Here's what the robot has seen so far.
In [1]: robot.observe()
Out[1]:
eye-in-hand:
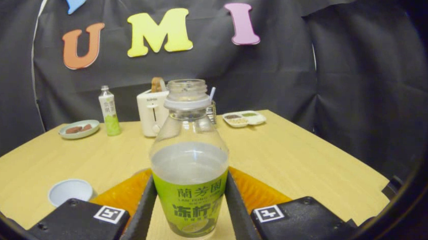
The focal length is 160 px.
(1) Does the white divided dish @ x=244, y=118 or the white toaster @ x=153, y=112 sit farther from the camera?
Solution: The white divided dish
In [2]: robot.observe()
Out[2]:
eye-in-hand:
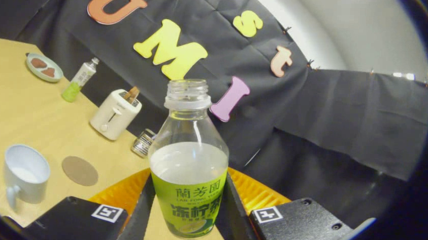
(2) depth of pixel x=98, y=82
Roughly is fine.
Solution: 65 centimeters
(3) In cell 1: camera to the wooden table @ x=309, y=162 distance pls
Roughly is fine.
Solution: 34 centimeters
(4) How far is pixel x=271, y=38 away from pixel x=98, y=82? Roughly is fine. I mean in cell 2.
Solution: 116 centimeters
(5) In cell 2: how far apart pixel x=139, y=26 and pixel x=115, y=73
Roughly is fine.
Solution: 32 centimeters
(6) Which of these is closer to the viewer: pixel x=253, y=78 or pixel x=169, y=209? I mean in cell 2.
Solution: Pixel x=169, y=209
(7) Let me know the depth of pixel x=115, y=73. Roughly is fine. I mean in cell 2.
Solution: 68 centimeters
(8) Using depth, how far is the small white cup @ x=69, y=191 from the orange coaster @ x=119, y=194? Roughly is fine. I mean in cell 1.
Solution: 13 centimeters
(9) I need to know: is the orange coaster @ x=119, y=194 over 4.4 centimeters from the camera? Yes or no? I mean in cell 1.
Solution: Yes
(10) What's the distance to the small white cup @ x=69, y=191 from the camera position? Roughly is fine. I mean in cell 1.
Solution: 13 centimeters
